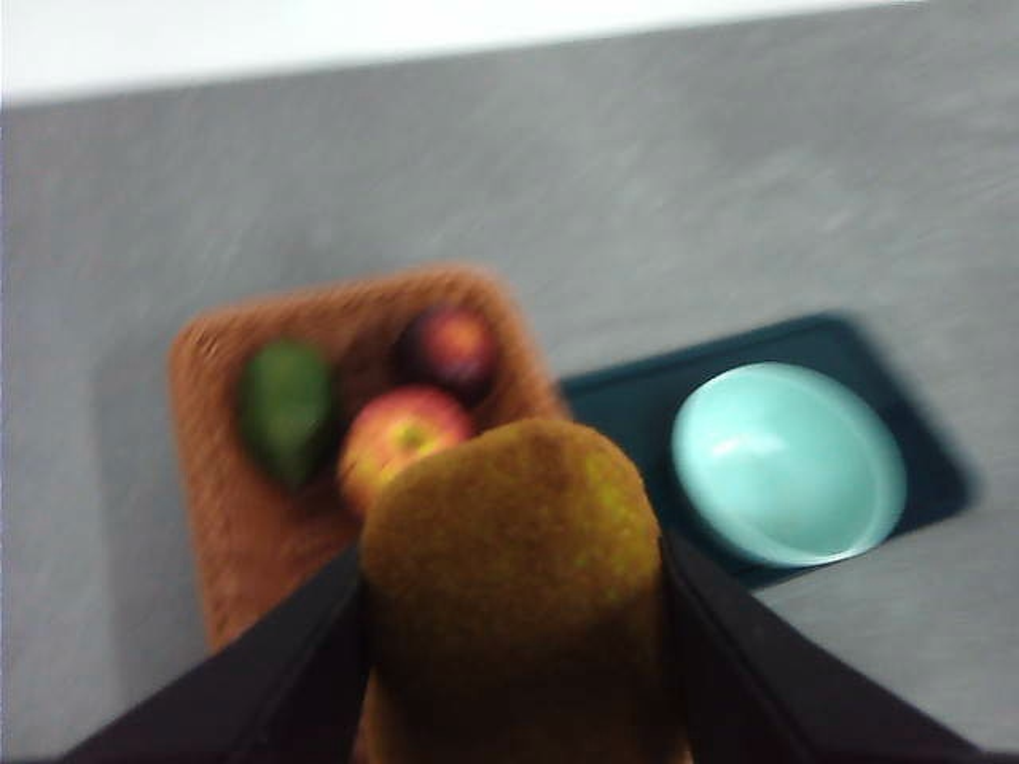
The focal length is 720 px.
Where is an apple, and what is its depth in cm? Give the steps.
Location: (448, 349)
Edges: (406, 328), (494, 368)
Size in the image = sqrt((494 - 406)**2 + (368 - 328)**2) = 97 px
Real size ~ 5.5 cm
Distance from the camera = focal length * real size / size in the image = 720 * 5.5 / 97 = 40.8 cm
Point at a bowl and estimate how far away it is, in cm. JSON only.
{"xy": [790, 470], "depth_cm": 46.1}
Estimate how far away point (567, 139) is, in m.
0.619
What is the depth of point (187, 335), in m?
0.404
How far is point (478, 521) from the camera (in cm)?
9.7
